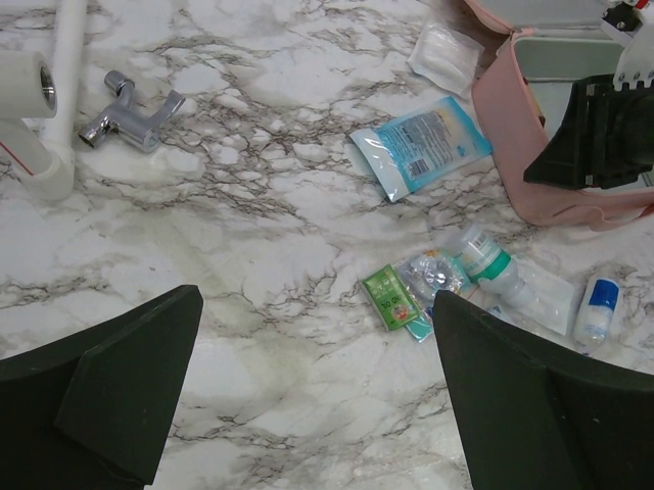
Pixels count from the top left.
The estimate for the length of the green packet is 2.3 in.
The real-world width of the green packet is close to 1.4 in.
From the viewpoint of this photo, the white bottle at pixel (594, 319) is 17.5 in away.
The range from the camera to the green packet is 15.6 in.
